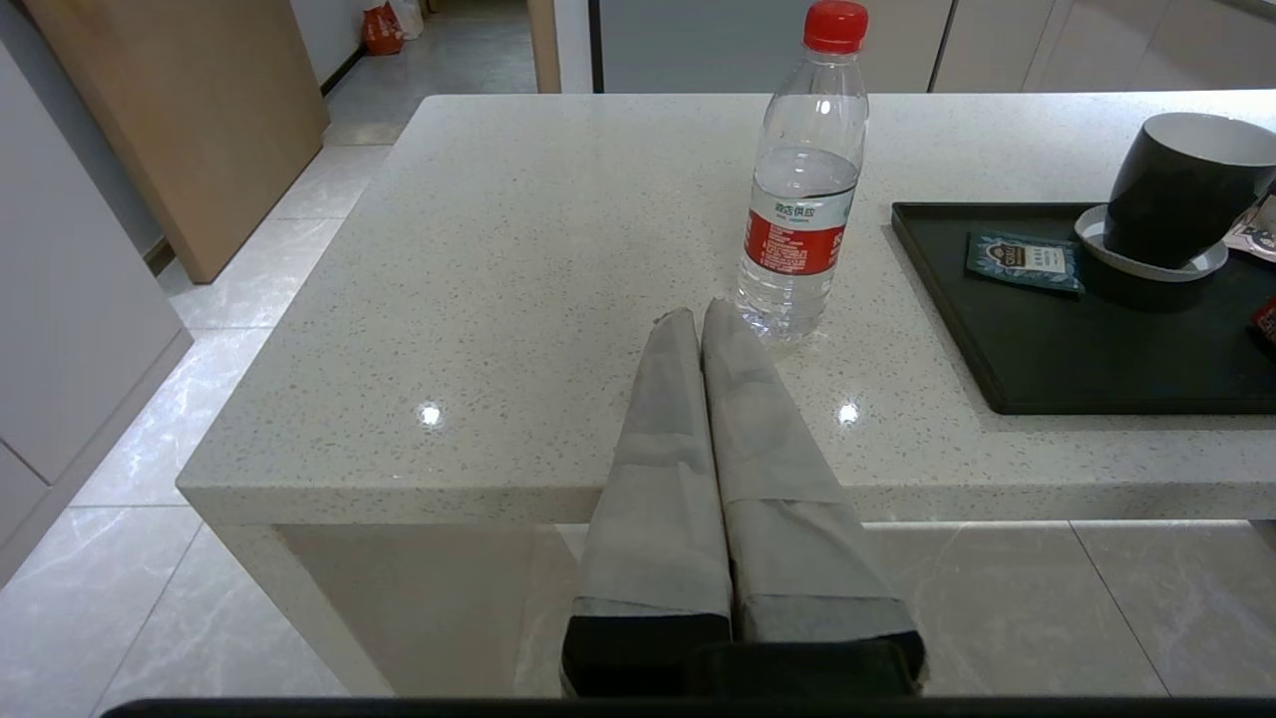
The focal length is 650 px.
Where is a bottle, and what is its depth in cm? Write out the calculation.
Location: (808, 166)
Edges: (756, 161), (858, 177)
Apparent span = √((858 − 756)² + (177 − 161)²) = 103 px
Real span ≈ 6.2 cm
Distance = focal length × real span / apparent span = 650 × 6.2 / 103 = 39.1 cm
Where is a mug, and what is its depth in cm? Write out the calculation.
Location: (1198, 168)
Edges: (1170, 267), (1213, 116)
Apparent span = √((1213 − 1170)² + (267 − 116)²) = 157 px
Real span ≈ 11.2 cm
Distance = focal length × real span / apparent span = 650 × 11.2 / 157 = 46.4 cm
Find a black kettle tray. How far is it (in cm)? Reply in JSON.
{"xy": [1065, 355], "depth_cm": 44.5}
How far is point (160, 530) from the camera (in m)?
1.282
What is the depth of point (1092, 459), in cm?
38.7
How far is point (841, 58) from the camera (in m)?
0.342
